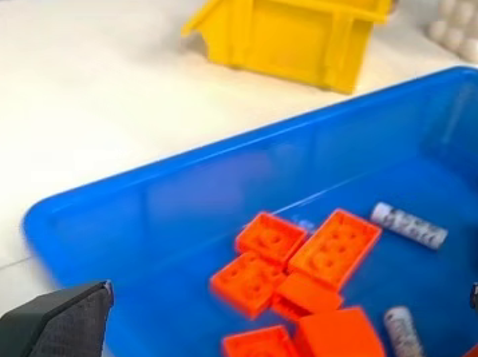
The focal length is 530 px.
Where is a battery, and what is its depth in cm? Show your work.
Pixel: (386, 215)
Opposite edges: (372, 210), (443, 241)
Span in the image = √((443 - 372)² + (241 - 210)²) = 77 px
Real span ≈ 4.6 cm
Distance = focal length × real span / span in the image = 530 × 4.6 / 77 = 31.7 cm
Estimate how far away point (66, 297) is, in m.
0.088
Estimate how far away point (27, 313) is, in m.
0.078
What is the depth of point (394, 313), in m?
0.265
